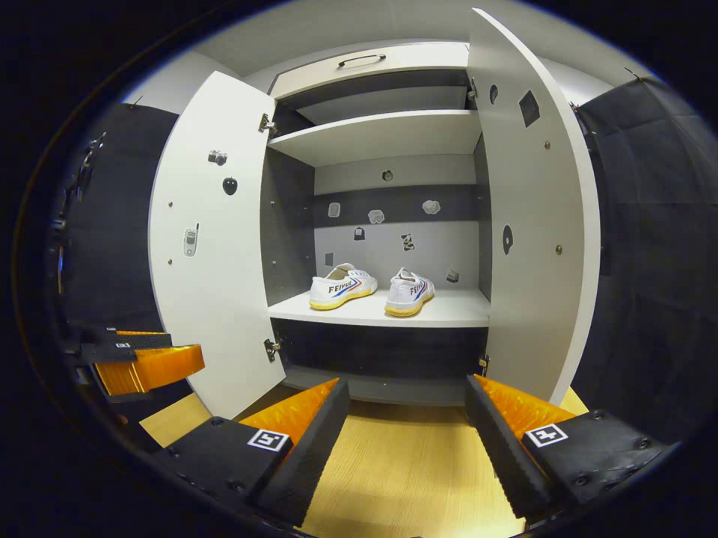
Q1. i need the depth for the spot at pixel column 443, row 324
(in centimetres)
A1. Approximately 37.9 centimetres

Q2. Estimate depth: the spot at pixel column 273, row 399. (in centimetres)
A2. Approximately 57.5 centimetres

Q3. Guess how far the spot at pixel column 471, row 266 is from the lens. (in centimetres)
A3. Approximately 60.5 centimetres

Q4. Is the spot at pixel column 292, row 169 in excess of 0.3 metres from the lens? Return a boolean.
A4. True

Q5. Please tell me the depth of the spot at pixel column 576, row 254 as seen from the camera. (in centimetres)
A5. Approximately 10.9 centimetres

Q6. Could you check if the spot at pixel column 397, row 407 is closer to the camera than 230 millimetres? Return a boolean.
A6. False

